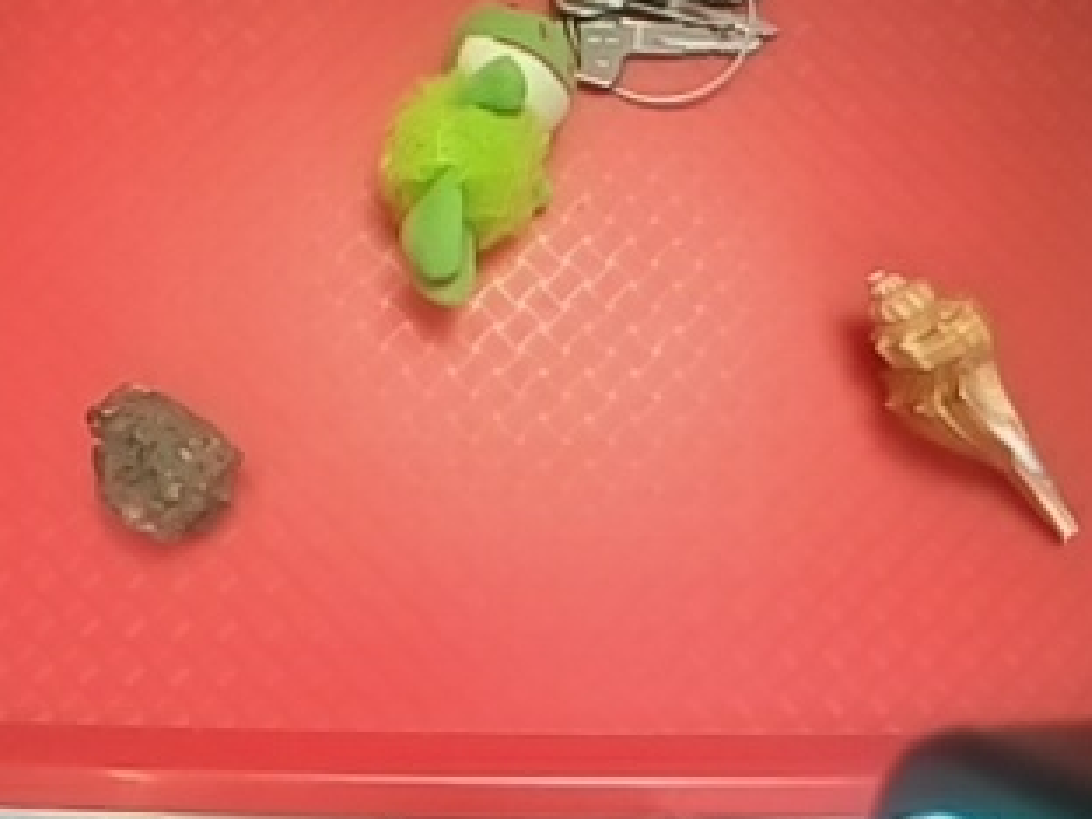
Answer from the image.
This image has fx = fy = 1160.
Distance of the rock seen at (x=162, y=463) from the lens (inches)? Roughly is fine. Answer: 11
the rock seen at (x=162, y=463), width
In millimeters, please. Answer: 38
